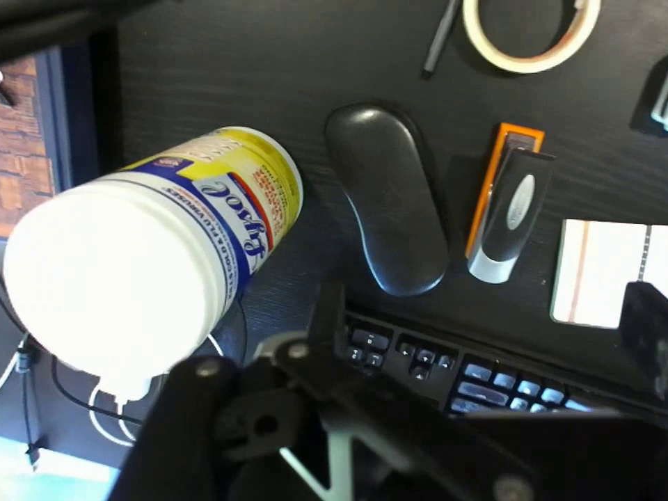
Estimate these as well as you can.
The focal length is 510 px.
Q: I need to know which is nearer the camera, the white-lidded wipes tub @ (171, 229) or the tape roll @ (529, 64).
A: the white-lidded wipes tub
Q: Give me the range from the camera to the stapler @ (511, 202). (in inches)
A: 14.1 inches
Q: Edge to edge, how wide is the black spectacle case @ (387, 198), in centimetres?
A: 6.6 centimetres
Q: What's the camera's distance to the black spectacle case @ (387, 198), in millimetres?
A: 401 millimetres
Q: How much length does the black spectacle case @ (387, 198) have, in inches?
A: 6.3 inches
